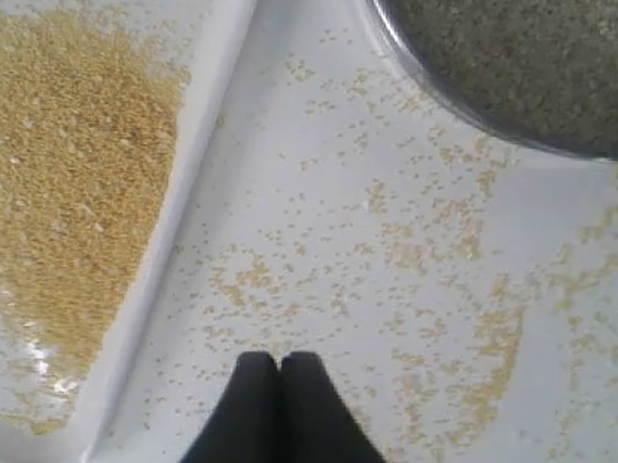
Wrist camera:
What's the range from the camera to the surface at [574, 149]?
28.1 centimetres
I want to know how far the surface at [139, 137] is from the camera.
31.8 centimetres
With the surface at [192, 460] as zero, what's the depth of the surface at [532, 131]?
22.6 centimetres
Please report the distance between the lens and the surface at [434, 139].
32.6 centimetres
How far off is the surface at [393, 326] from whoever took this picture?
33.0 centimetres
